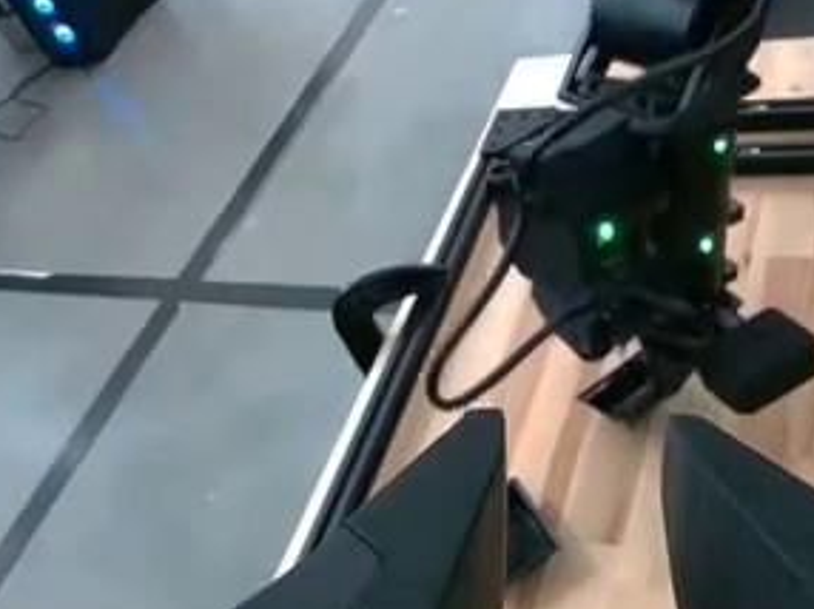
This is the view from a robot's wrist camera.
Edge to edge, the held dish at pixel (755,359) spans 1.7 in.
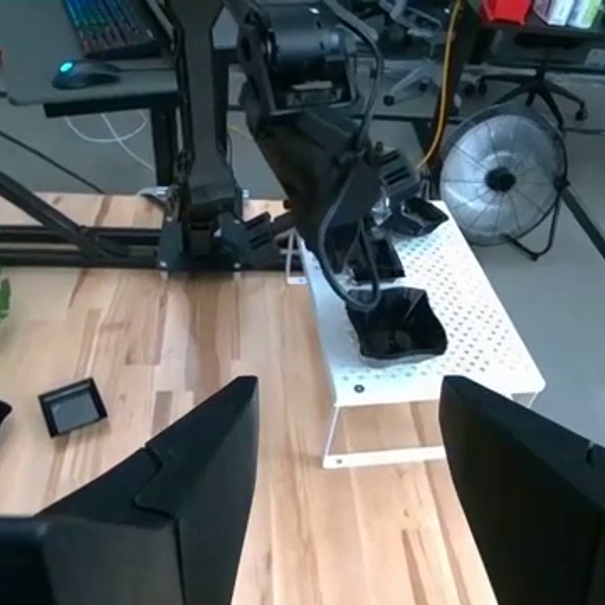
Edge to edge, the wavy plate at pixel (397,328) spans 3.3 in.
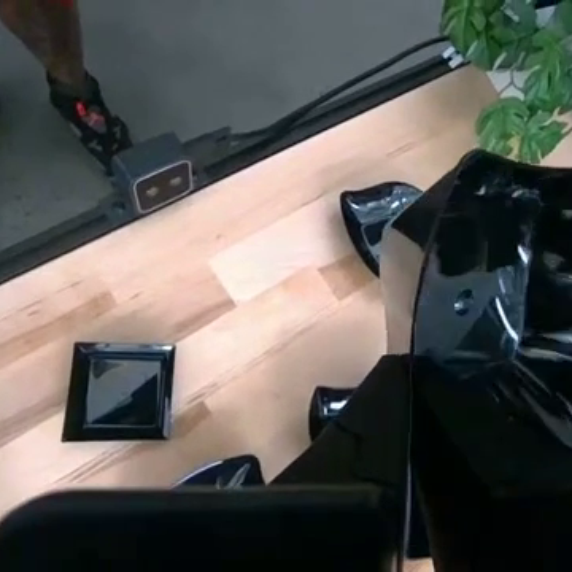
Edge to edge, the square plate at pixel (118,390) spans 2.5 in.
